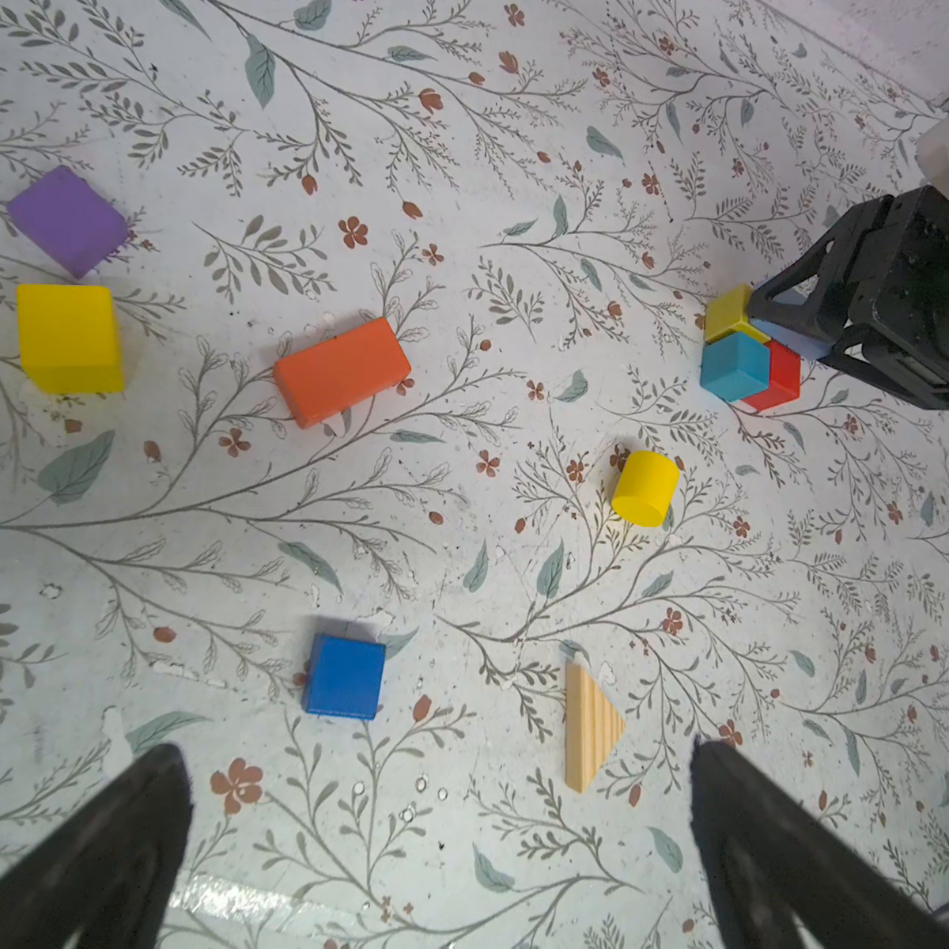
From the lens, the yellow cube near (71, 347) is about 20 centimeters away.
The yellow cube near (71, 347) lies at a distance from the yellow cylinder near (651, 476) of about 28 centimeters.
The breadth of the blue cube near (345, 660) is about 3 centimeters.
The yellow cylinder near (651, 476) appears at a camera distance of 30 centimeters.
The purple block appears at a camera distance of 22 centimeters.
